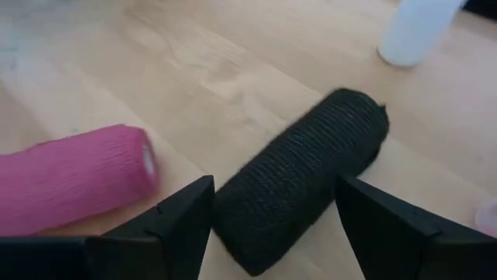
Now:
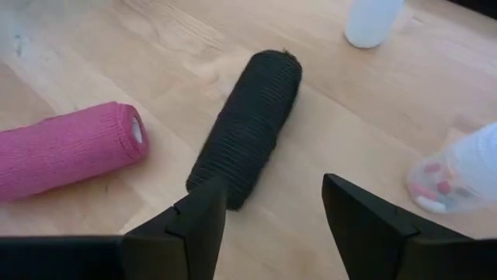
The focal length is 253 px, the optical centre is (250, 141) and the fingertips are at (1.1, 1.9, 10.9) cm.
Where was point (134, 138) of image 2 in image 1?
[145, 168]
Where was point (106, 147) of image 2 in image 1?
[111, 181]
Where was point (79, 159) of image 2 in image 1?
[77, 196]
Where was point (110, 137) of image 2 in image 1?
[117, 168]
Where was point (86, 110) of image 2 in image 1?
[88, 133]
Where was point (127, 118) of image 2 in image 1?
[138, 145]
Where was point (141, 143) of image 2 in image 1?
[153, 175]
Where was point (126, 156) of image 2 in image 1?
[134, 192]
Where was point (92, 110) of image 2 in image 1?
[96, 135]
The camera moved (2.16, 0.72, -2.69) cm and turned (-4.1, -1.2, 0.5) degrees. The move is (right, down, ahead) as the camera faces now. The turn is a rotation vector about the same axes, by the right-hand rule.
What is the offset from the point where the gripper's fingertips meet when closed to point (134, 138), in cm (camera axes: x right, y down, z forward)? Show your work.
Match in image 1: (145, 168)
Lens distortion: small
Corrected for the turn = (145, 168) rotated by (4.1, 1.2, -0.5) degrees = (152, 151)
Disparity in x = 152 − 134 = 18 px
Pixels from centre = 152 − 250 = -98 px
Depth = (focal length × move right − pixels from centre × move ahead) ÷ disparity = (253 × 2.16 − (-98) × (-2.69)) ÷ 18 = (546.48 − 263.62) ÷ 18 = 282.86 ÷ 18 = 15.7 cm
Right of the camera = (x − centre x) × depth ÷ focal length = (134 − 250) × 15.7 ÷ 253 = -7.2 cm
Down from the camera = (y − centre y) × depth ÷ focal length = (138 − 141) × 15.7 ÷ 253 = -0.2 cm
From the fingertips = (right, down, depth) − fingertips = (-7.2, -0.2, 15.7) − (1.1, 1.9, 10.9) = (-8.3, -2.1, 4.8) cm
If I closed now, would that point be between the fingertips? no
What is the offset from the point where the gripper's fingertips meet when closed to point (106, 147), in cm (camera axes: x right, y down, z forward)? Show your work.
Match in image 1: (111, 181)
Lens distortion: small
Corrected for the turn = (111, 181) rotated by (4.1, 1.2, -0.5) degrees = (119, 163)
Disparity in y = 163 − 147 = 16 px
Pixels from centre = 163 − 141 = 22 px
Depth = (focal length × move down − pixels from centre × move ahead) ÷ disparity = (253 × 0.72 − 22 × (-2.69)) ÷ 16 = (182.16 − (-59.18)) ÷ 16 = 241.34 ÷ 16 = 15.1 cm
Right of the camera = (x − centre x) × depth ÷ focal length = (106 − 250) × 15.1 ÷ 253 = -8.6 cm
Down from the camera = (y − centre y) × depth ÷ focal length = (147 − 141) × 15.1 ÷ 253 = 0.4 cm
From the fingertips = (right, down, depth) − fingertips = (-8.6, 0.4, 15.1) − (1.1, 1.9, 10.9) = (-9.7, -1.5, 4.2) cm
If I closed now, would that point be between the fingertips? no
